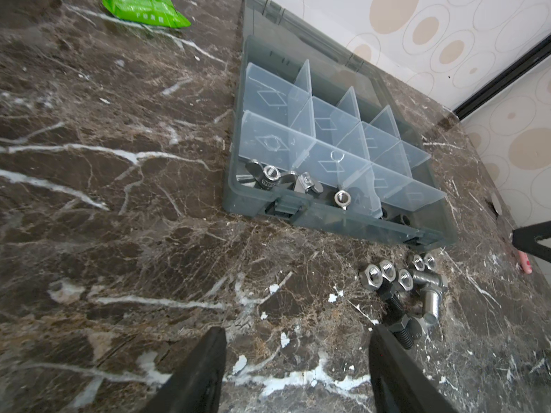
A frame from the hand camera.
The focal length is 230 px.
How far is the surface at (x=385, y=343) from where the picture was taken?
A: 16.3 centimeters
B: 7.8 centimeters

B

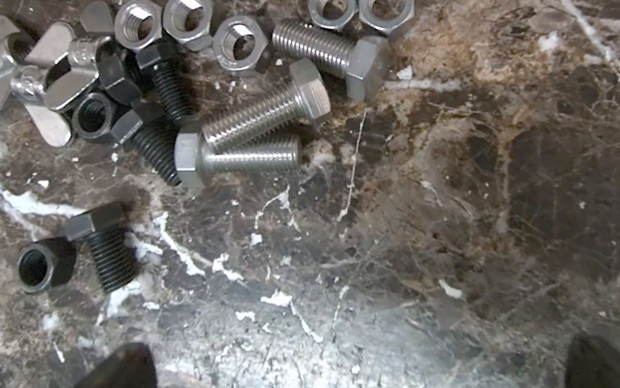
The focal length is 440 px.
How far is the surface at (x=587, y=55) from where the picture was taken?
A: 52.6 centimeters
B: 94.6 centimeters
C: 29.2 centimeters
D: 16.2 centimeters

D

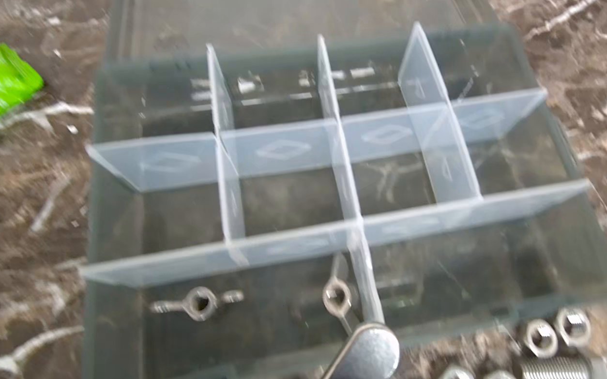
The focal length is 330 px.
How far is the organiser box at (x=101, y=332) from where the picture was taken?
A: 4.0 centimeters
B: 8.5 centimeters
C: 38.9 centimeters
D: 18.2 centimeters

D

